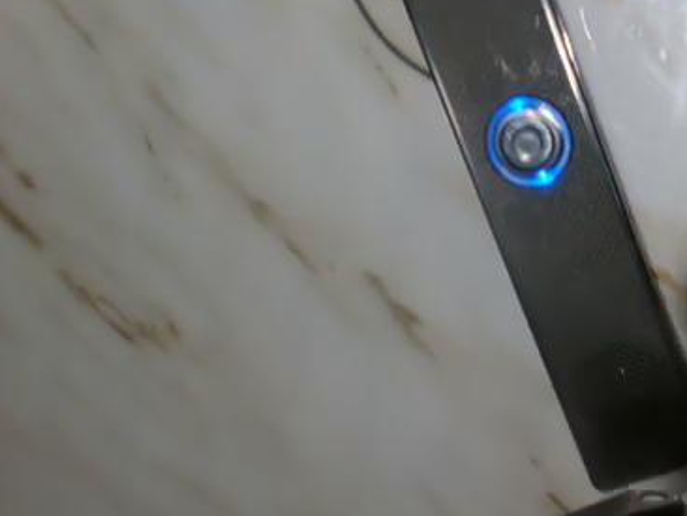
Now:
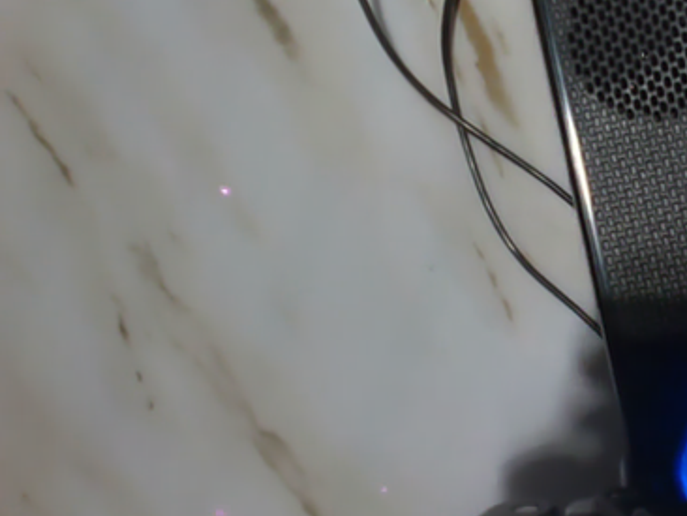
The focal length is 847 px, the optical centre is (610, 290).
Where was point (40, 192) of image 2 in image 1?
[82, 67]
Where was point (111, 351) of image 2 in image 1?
[149, 166]
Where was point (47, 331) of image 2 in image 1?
[105, 160]
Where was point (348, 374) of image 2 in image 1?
[302, 156]
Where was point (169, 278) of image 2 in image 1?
[176, 111]
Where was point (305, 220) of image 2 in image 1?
[255, 56]
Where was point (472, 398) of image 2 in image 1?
[384, 159]
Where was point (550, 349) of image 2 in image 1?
[428, 117]
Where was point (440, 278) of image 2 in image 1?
[348, 81]
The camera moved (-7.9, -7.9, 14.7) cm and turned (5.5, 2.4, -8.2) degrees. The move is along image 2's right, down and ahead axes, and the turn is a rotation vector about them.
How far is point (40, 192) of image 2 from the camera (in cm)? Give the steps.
Same point in image 1: (82, 67)
Lens distortion: small
With the camera's turn undone = (82, 67) rotated by (-5.5, -2.4, 8.2) degrees = (77, 72)
Disparity in y = 72 - 192 = -120 px
Pixels from centre = 72 - 290 = -218 px
Depth = (focal length * move down - pixels from centre * move ahead) / disparity = (847 * (-7.9) - (-218) * 14.7) / (-120) = (-6691.3 - (-3204.6)) / (-120) = -3486.7 / (-120) = 29.1 cm
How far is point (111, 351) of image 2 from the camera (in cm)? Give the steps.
Same point in image 1: (149, 166)
Lens distortion: small
With the camera's turn undone = (149, 166) rotated by (-5.5, -2.4, 8.2) degrees = (126, 179)
Disparity in y = 179 - 351 = -172 px
Pixels from centre = 179 - 290 = -111 px
Depth = (focal length * move down - pixels from centre * move ahead) / disparity = (847 * (-7.9) - (-111) * 14.7) / (-172) = (-6691.3 - (-1631.7)) / (-172) = -5059.6 / (-172) = 29.4 cm
